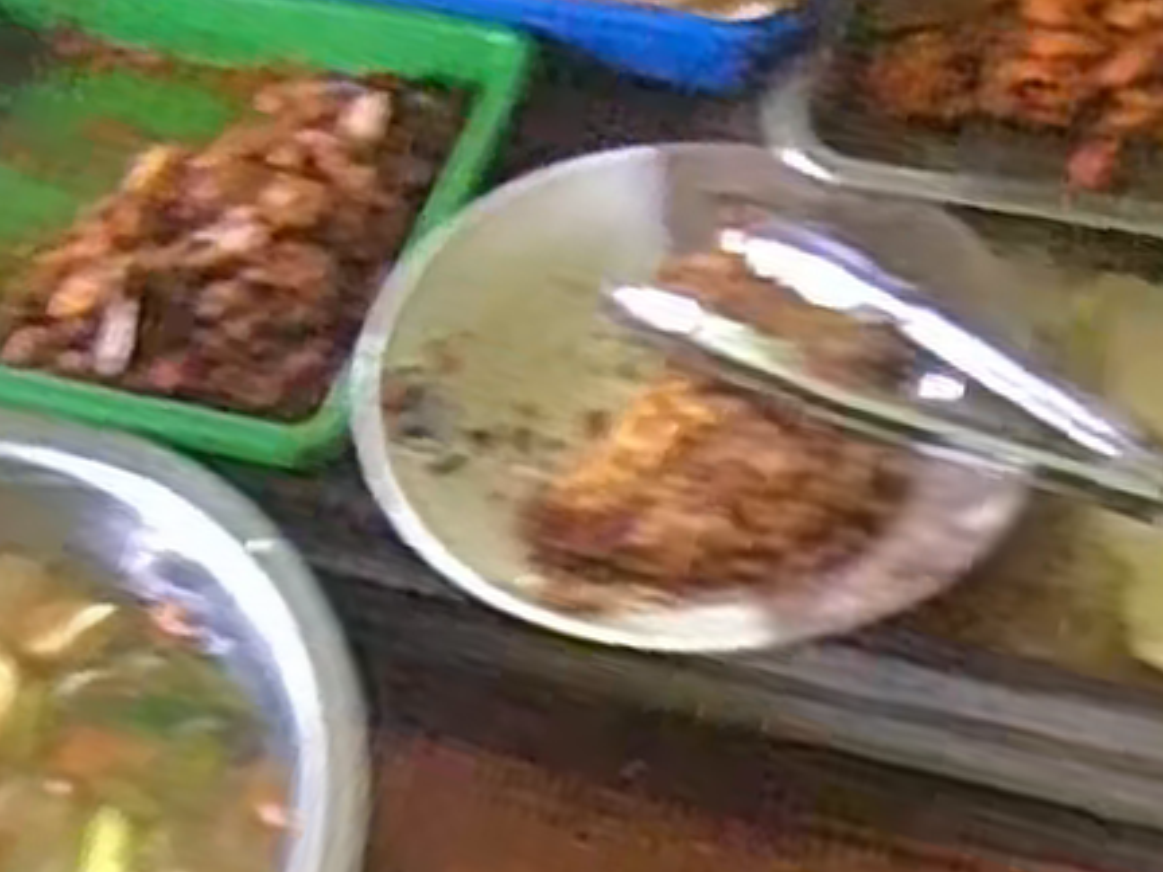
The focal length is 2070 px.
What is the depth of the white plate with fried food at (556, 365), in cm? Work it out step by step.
Edges: (366, 487), (1031, 492)
True size ≈ 20.9 cm
Size in the image = √((1031 - 366)² + (492 - 487)²) = 665 px
Depth = focal length × true size / size in the image = 2070 × 20.9 / 665 = 65.1 cm
